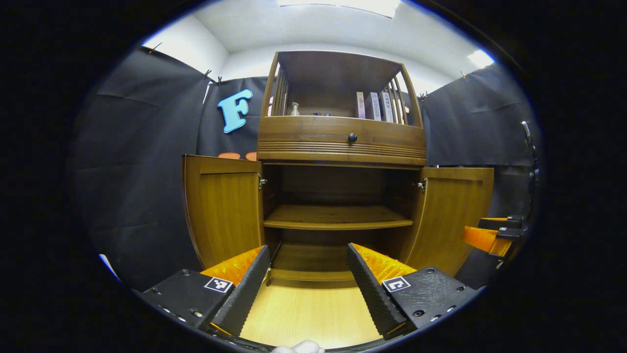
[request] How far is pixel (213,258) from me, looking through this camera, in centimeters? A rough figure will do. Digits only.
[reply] 21
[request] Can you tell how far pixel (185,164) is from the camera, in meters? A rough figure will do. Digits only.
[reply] 0.17
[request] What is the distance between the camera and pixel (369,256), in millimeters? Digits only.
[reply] 110
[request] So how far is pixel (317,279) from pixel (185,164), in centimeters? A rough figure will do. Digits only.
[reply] 59
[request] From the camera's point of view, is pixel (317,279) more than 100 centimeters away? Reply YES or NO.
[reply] NO.
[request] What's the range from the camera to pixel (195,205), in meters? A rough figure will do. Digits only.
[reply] 0.19
